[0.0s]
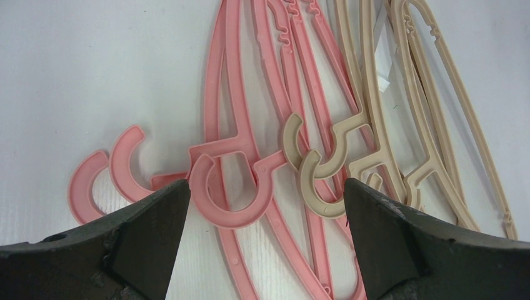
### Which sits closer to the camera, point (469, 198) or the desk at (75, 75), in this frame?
The desk at (75, 75) is closer to the camera.

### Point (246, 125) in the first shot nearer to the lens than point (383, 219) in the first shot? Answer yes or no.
No.

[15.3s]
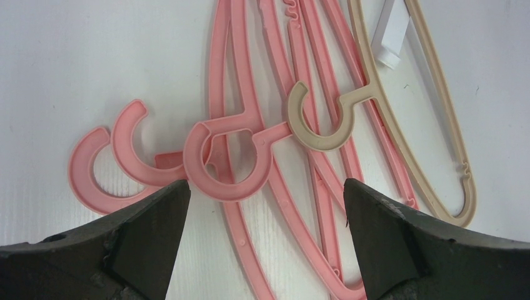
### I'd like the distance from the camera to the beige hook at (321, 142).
About 27.1 cm.

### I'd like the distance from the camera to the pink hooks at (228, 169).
Roughly 25.3 cm.

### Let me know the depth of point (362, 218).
Roughly 12.0 cm from the viewpoint.

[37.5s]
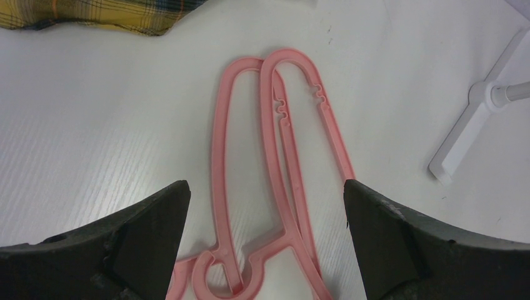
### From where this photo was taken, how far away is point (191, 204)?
I'd estimate 28.6 cm.

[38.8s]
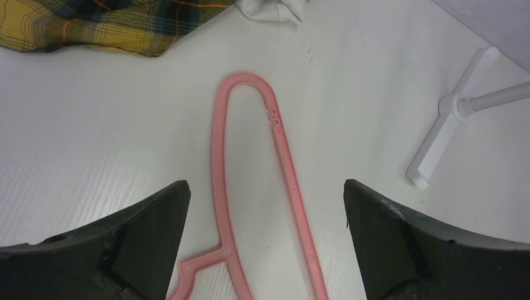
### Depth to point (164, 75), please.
I'd estimate 31.6 cm.

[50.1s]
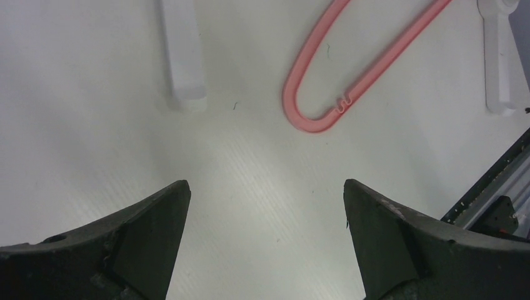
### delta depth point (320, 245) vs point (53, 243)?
Roughly 26.3 cm.

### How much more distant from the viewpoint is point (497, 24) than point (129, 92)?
Point (497, 24) sits 18.3 cm further back.

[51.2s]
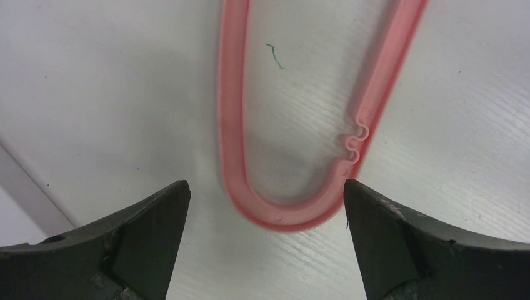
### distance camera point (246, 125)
Depth: 15.3 cm.

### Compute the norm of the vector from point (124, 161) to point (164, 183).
~2.5 cm

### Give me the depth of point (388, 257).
Looks like 9.4 cm.

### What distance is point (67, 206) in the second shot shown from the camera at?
I'd say 21.1 cm.

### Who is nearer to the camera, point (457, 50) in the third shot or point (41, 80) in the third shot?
Point (41, 80) in the third shot sits closer.

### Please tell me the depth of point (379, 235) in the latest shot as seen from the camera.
Point (379, 235) in the latest shot sits about 10.2 cm away.

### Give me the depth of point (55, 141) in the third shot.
The depth is 24.8 cm.

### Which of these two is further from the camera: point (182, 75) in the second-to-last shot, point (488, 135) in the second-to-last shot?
It would be point (488, 135) in the second-to-last shot.

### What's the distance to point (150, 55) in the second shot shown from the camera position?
Depth: 24.5 cm.

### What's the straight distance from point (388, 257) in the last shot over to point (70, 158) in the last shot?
I get 16.5 cm.

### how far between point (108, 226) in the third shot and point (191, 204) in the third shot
Around 20.7 cm.

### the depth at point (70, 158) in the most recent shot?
Looks like 14.9 cm.

